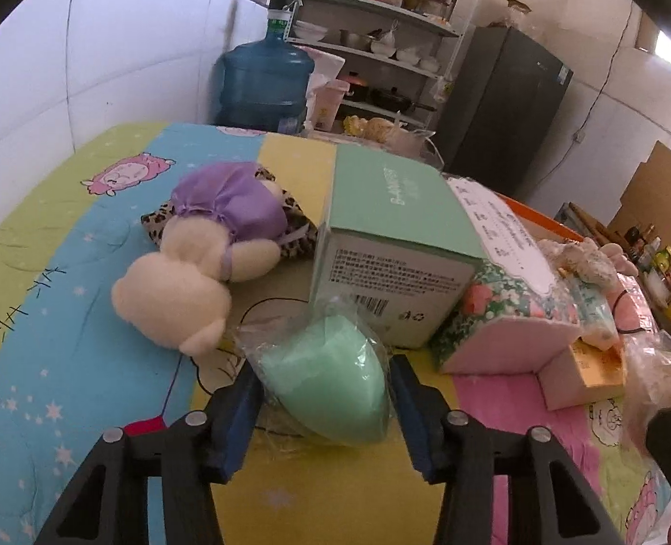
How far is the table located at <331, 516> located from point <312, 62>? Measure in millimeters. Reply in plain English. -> Straight-line distance, the table located at <331, 516> to point <312, 62>: 940 mm.
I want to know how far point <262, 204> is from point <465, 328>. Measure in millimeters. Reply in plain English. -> Point <465, 328> lies at a distance from point <262, 204> of about 111 mm.
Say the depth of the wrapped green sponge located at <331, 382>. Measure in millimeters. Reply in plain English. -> The camera depth at the wrapped green sponge located at <331, 382> is 94 mm.
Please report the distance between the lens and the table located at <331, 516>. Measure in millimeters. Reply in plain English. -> The distance between the lens and the table located at <331, 516> is 85 mm.
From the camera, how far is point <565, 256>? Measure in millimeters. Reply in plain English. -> Point <565, 256> appears at a camera distance of 216 mm.
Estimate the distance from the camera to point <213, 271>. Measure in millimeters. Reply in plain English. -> From the lens, point <213, 271> is about 118 mm away.
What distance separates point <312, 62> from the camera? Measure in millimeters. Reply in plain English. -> The distance from the camera to point <312, 62> is 697 mm.
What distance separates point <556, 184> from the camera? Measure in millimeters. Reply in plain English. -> From the lens, point <556, 184> is about 1528 mm away.
